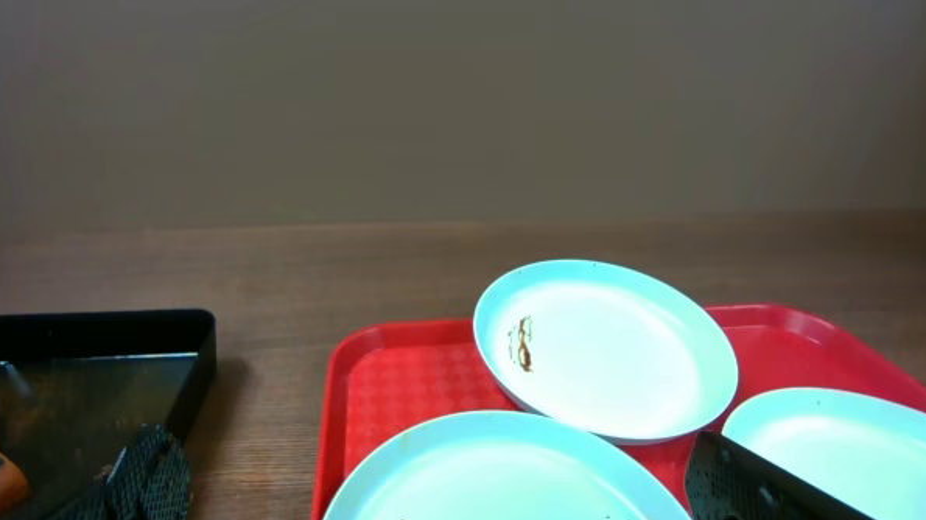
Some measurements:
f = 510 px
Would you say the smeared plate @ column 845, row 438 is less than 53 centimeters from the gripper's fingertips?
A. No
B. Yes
B.
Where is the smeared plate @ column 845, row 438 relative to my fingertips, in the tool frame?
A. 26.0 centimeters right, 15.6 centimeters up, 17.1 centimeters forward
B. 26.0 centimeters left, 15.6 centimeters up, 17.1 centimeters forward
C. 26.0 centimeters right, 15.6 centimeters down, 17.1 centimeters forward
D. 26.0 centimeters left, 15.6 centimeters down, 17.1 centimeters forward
C.
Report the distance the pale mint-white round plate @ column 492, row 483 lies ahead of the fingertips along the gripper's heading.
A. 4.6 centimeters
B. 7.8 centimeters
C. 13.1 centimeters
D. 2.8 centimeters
C.
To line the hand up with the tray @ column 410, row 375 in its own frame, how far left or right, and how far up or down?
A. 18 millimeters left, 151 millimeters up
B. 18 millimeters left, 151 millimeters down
B.
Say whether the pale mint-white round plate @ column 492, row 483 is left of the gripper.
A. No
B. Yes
A.
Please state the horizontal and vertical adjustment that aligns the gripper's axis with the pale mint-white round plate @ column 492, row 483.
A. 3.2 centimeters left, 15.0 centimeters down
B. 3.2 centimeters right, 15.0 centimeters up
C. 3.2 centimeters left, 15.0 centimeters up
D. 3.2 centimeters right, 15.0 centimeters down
D.
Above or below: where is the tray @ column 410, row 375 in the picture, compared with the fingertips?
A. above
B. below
A.
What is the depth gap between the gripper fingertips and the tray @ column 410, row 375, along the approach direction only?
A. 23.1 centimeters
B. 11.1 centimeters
A.
